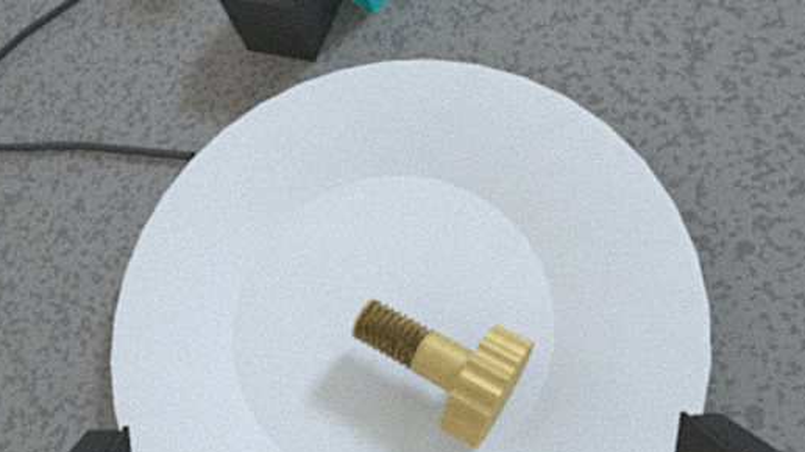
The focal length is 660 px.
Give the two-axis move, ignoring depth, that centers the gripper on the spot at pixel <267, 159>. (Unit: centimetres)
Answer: 3.3 centimeters to the left / 2.8 centimeters up
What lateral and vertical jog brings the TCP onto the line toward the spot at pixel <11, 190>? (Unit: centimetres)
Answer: 15.9 centimeters to the left / 0.9 centimeters up
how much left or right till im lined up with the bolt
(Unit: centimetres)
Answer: 2.8 centimeters to the right
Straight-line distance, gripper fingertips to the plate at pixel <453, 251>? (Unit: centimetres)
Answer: about 15.2 centimeters
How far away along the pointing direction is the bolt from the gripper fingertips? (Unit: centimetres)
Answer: about 9.9 centimeters
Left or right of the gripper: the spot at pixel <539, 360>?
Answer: right
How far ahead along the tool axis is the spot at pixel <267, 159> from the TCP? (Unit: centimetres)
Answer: about 18.3 centimeters
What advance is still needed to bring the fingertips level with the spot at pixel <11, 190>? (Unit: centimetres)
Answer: about 22.7 centimeters
